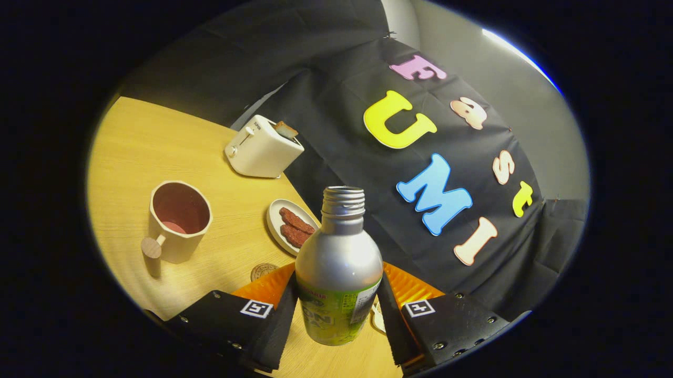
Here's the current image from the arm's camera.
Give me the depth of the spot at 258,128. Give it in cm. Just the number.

38.5

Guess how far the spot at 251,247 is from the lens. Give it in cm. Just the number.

27.8

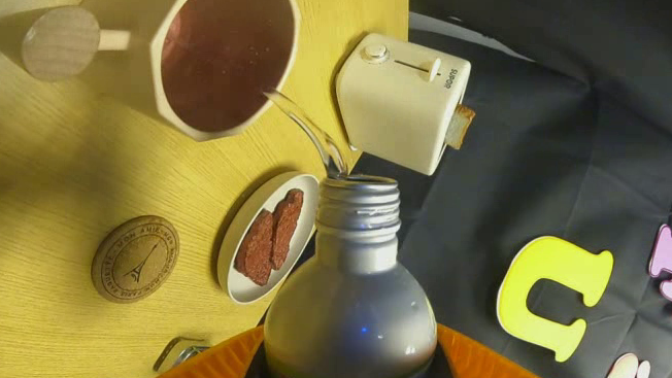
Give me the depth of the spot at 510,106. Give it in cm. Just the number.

78.6

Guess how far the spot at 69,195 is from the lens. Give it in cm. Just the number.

16.8

